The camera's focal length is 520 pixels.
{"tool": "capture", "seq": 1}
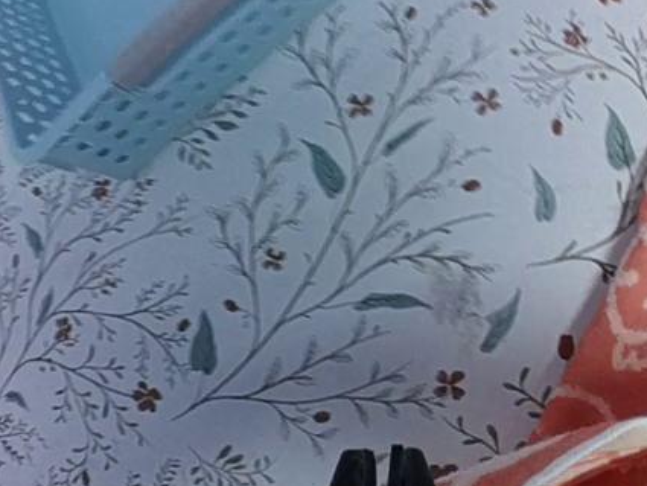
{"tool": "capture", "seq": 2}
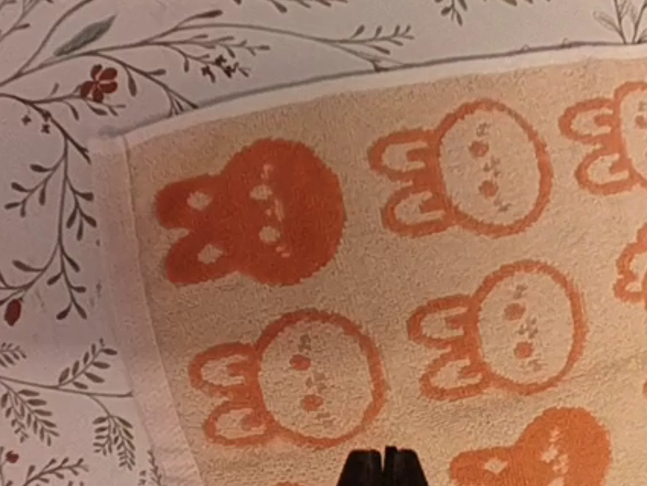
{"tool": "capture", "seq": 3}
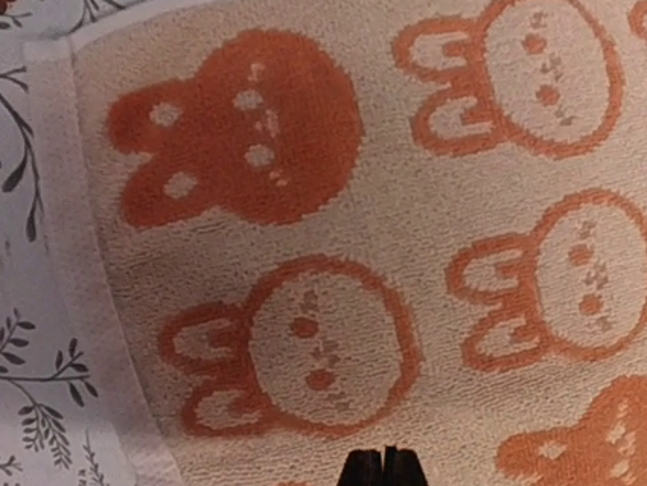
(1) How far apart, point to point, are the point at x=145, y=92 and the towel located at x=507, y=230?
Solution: ~10.4 cm
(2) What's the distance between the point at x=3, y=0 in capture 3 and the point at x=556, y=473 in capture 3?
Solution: ~22.3 cm
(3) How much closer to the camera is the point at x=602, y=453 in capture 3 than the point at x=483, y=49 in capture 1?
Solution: 9.4 cm
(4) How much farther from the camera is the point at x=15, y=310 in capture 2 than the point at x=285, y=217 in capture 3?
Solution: 4.6 cm
